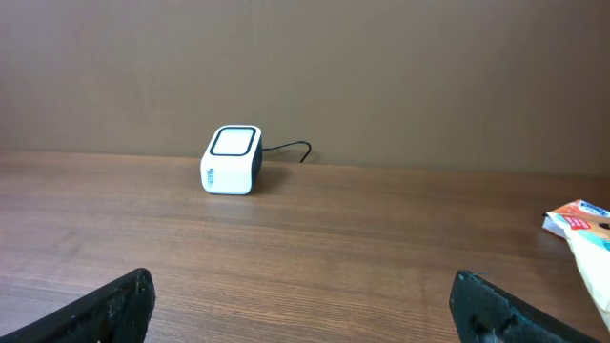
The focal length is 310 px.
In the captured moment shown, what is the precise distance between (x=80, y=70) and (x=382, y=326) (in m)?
0.75

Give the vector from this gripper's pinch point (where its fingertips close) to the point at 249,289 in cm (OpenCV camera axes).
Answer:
(-5.8, 9.6, 24.4)

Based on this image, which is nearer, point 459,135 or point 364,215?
point 364,215

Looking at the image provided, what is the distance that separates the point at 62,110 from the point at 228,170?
49.2 cm

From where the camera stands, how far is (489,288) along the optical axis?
0.08m

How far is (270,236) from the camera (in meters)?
0.42

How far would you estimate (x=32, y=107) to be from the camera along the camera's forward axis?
713 millimetres

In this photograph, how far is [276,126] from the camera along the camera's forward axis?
2.082 feet

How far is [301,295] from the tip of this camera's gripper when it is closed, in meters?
0.25

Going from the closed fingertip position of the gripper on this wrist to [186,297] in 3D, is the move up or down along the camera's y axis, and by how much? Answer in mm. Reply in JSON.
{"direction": "down", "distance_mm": 102}

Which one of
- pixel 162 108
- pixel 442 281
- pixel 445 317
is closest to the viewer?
pixel 445 317

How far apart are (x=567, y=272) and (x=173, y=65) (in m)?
0.70

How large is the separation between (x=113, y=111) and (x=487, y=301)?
785 millimetres

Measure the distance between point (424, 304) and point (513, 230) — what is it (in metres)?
0.20

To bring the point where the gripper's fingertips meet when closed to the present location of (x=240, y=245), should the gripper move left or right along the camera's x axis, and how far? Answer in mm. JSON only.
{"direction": "left", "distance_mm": 81}

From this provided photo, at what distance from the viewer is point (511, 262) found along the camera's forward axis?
36.3 cm

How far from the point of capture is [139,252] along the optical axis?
39.9 cm

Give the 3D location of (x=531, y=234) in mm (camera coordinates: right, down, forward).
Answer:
(307, 87, 410)

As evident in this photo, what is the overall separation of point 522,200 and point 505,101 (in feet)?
0.58

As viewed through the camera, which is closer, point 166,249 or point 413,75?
point 166,249

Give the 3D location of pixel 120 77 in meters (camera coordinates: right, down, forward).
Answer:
(-0.384, -0.196, 0.648)

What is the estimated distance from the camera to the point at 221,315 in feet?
1.01

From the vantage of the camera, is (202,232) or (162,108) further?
(162,108)

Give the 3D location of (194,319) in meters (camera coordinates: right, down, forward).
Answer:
(-0.106, 0.148, 0.305)

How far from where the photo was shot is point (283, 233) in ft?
1.40

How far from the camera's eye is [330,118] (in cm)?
60.8

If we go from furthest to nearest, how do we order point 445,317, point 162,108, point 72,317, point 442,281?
point 162,108
point 442,281
point 445,317
point 72,317
